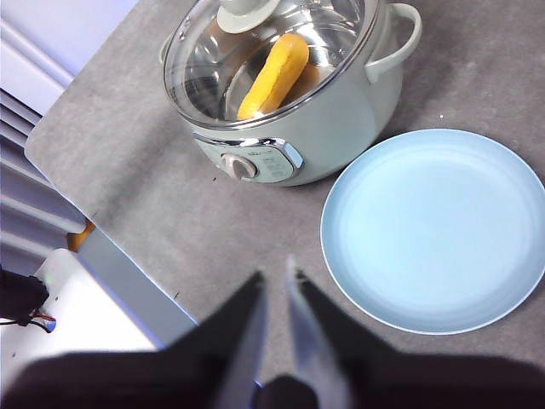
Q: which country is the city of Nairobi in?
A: Kenya
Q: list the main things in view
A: electric pot with glass lid, yellow corn-like item, light blue plate, grey surface, gripper
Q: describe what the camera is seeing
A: A gripper is over a grey surface with an empty light blue plate and a pale electric pot that has a yellow corn-like item showing through its glass lid.
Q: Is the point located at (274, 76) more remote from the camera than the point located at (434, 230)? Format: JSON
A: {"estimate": true}
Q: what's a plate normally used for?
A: serving food
